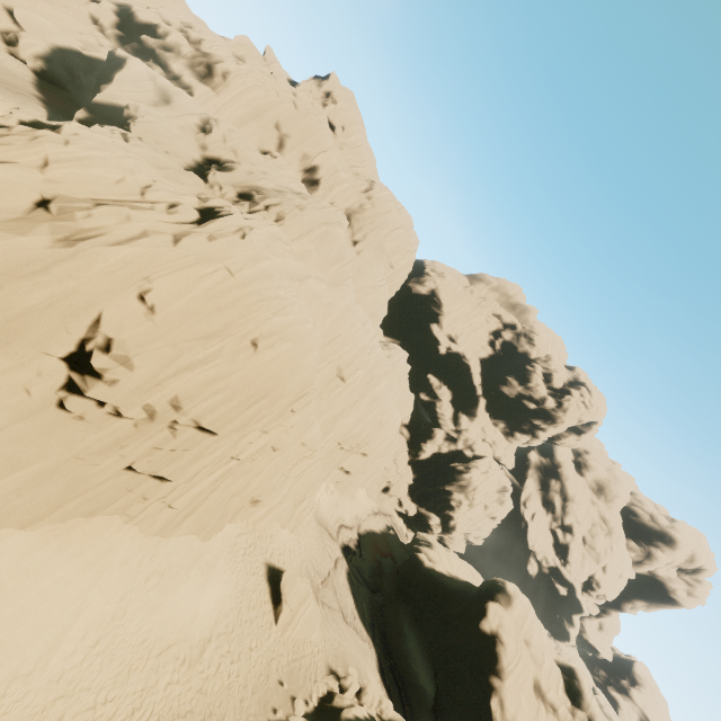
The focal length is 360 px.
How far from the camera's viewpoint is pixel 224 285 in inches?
537

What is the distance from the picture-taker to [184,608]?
15.6 metres

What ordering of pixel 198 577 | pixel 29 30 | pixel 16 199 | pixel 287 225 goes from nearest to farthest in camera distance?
pixel 16 199, pixel 198 577, pixel 287 225, pixel 29 30

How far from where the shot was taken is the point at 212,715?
46.9 feet

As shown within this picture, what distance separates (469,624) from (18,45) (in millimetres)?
56644

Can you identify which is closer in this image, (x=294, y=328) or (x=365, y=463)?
(x=294, y=328)

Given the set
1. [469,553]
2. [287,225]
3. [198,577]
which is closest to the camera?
[198,577]

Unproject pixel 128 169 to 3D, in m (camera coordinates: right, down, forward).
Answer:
(-9.71, -8.01, 15.12)

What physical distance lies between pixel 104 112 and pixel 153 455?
2227 cm

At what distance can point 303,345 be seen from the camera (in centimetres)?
1658

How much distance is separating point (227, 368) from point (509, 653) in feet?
98.2

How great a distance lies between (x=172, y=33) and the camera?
31.8 meters

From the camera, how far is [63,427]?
11.3 m

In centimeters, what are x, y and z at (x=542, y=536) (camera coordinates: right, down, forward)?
(3181, 3083, 6303)

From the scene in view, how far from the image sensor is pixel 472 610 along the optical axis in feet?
101

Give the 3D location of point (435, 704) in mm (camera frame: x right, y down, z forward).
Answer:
(5832, 26791, 28062)

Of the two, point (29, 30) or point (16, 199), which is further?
point (29, 30)

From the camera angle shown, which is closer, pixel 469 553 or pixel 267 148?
pixel 267 148

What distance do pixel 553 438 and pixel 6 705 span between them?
68.0 metres

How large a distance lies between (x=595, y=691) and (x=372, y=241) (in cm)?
7670

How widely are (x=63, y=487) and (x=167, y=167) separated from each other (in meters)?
15.3

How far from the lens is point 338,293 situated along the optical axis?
93.8 feet

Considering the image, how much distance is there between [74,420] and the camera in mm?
11562
